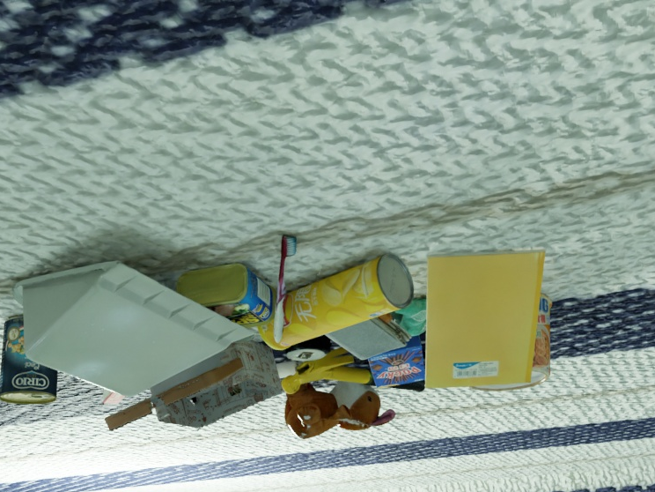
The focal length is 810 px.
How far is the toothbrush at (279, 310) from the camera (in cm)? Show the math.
Opposite edges: (289, 235), (279, 343)
True size parallel to the image plane ≈ 13.1 cm
Size in pixels = √((289 − 279)² + (343 − 235)²) = 108 px
Depth = focal length × true size ÷ size in pixels = 810 × 13.1 ÷ 108 = 98.2 cm
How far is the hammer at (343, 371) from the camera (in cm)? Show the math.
Opposite edges: (281, 378), (424, 370)
True size parallel to the image plane ≈ 24.9 cm
Size in pixels = √((424 − 281)² + (378 − 370)²) = 143 px
Depth = focal length × true size ÷ size in pixels = 810 × 24.9 ÷ 143 = 141.0 cm
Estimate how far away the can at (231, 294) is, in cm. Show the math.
Opposite edges: (184, 272), (271, 317)
True size parallel to the image plane ≈ 12.2 cm
Size in pixels = √((271 − 184)² + (317 − 272)²) = 98 px
Depth = focal length × true size ÷ size in pixels = 810 × 12.2 ÷ 98 = 100.8 cm
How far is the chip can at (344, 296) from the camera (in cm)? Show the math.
Opposite edges: (260, 334), (410, 274)
True size parallel to the image plane ≈ 20.5 cm
Size in pixels = √((410 − 260)² + (334 − 274)²) = 162 px
Depth = focal length × true size ÷ size in pixels = 810 × 20.5 ÷ 162 = 102.5 cm
